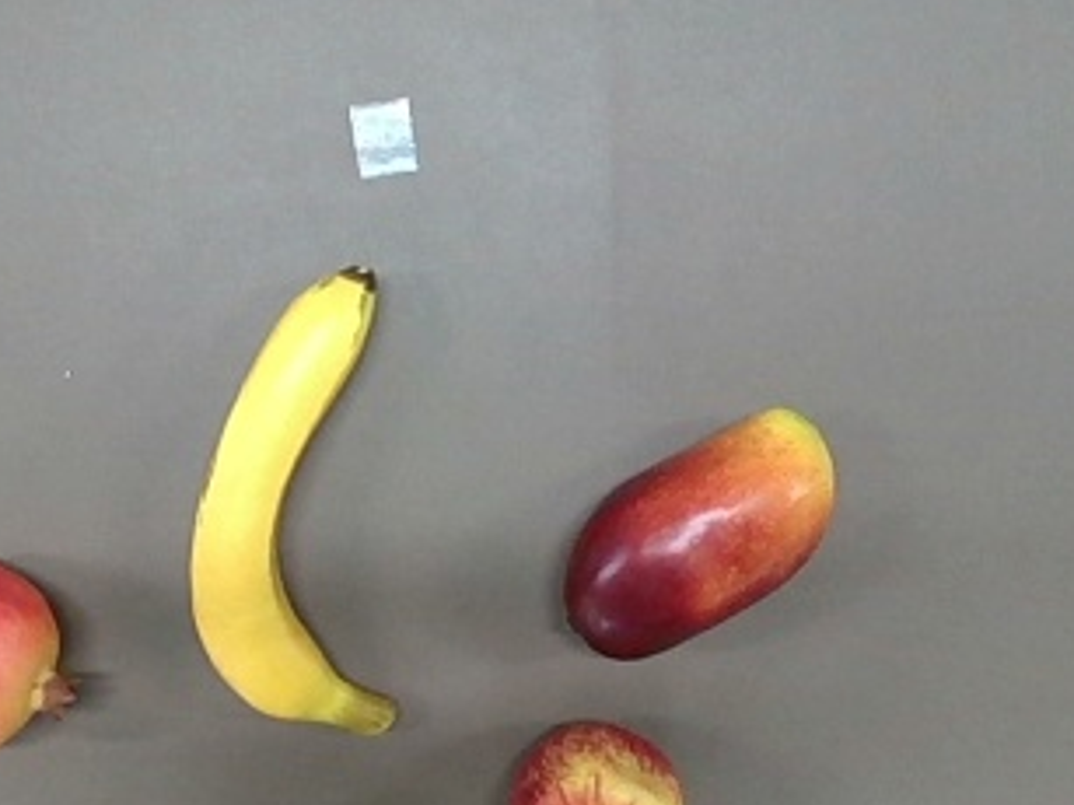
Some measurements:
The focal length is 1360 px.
What does the oval red-yellow mango-like fruit measure across, in millimeters? Roughly 63 mm.
depth from camera for the small white tag
(in millimeters) Roughly 550 mm from the viewpoint.
What's the span of the oval red-yellow mango-like fruit along its longest direction, in millimeters? around 115 mm
